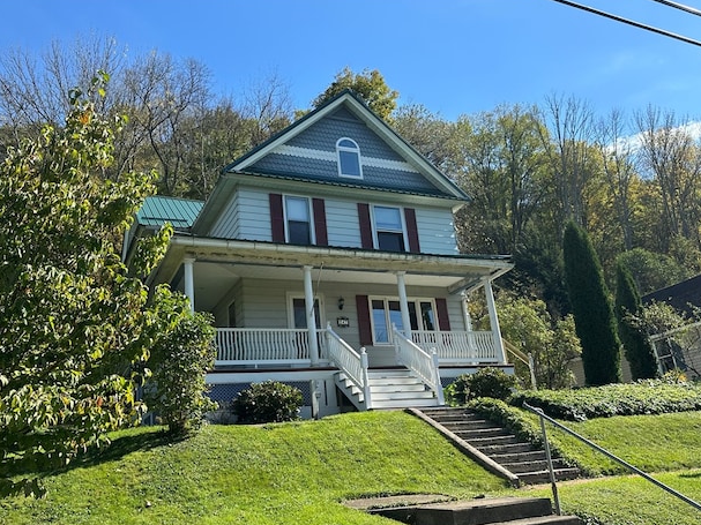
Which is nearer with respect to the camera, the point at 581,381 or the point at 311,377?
the point at 311,377

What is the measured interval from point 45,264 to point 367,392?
9549 mm

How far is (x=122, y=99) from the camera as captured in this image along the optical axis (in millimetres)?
30527

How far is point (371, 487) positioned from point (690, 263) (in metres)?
36.9

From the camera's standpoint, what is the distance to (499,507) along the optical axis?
23.1 ft

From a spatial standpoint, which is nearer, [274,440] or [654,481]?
[654,481]

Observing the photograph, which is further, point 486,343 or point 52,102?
point 52,102

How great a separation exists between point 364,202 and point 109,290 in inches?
571

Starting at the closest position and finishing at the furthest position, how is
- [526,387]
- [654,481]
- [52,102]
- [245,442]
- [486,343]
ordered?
1. [654,481]
2. [245,442]
3. [486,343]
4. [526,387]
5. [52,102]

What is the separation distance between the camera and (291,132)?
18.9 meters

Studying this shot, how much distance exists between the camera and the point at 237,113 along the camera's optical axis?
1518 inches

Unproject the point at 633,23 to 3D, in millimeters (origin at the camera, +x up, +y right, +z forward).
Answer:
(2478, 2933, 6458)

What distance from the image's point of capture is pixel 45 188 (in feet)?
15.9

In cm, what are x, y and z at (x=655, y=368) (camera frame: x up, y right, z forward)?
(-390, 1119, 2278)

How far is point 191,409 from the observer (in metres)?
9.79

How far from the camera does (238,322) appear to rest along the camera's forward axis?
17.3 m

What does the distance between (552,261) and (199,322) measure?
32024 mm

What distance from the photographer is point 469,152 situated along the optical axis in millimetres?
45158

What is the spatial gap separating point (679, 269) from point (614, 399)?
25.6 meters

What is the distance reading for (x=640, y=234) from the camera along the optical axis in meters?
42.6

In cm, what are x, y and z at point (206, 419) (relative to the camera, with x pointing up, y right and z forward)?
(-313, -287, 1228)

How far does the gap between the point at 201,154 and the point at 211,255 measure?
2275cm

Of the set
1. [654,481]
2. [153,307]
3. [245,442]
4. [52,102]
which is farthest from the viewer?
[52,102]
